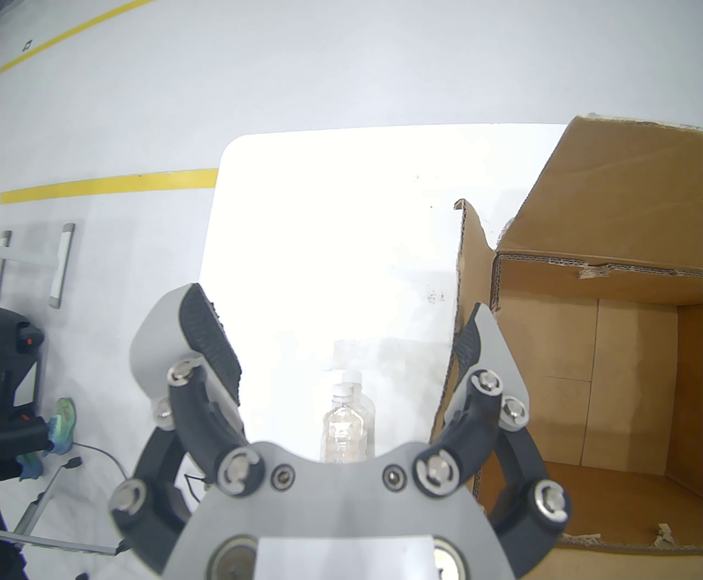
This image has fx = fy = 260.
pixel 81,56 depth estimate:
159.9 centimeters
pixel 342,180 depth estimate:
43.5 centimeters
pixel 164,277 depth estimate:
121.7 centimeters
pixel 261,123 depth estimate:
122.1 centimeters
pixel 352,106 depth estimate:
113.8 centimeters
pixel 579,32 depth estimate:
97.1 centimeters
